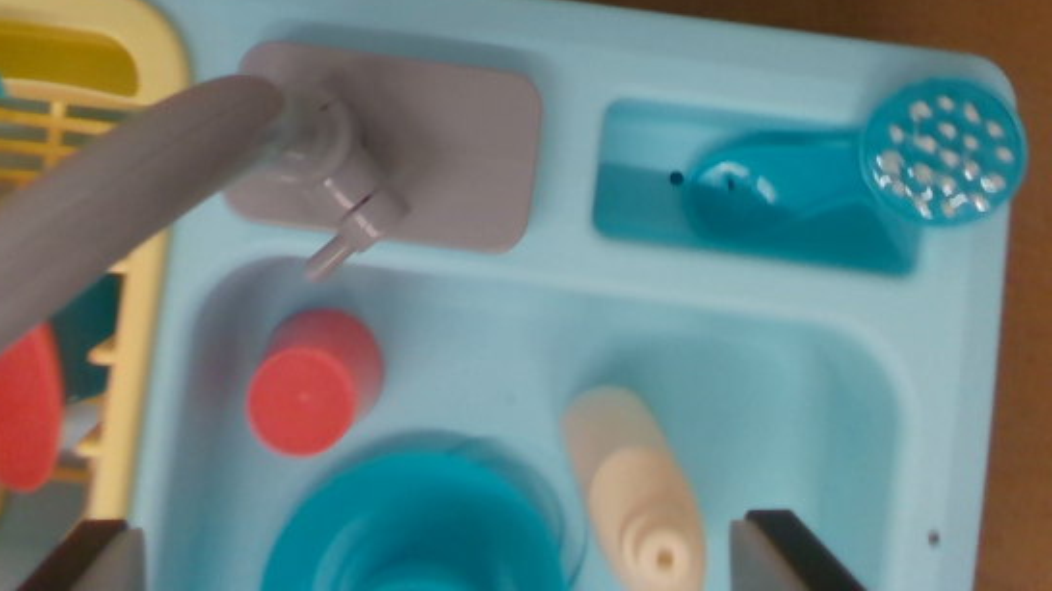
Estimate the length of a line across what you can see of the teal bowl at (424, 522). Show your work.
True size ≈ 8.6 cm
Edges: (291, 513), (555, 513)
Size in pixels = 555 - 291 = 264 px
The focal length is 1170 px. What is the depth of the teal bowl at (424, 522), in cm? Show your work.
Distance = focal length × true size / size in pixels = 1170 × 8.6 / 264 = 38.1 cm
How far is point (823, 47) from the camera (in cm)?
33.4
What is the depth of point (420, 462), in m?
0.379
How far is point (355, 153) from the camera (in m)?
0.282
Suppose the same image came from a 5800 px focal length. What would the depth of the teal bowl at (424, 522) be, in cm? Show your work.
Distance = focal length × true size / size in pixels = 5800 × 8.6 / 264 = 188.9 cm
